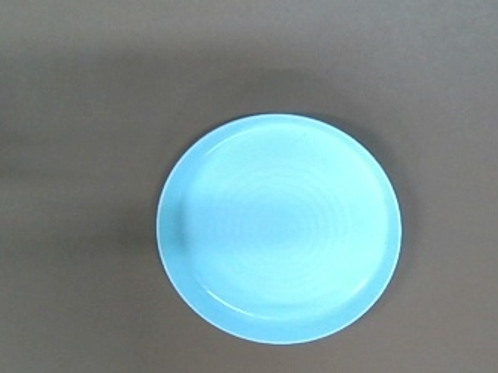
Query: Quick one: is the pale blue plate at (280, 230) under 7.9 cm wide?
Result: No.
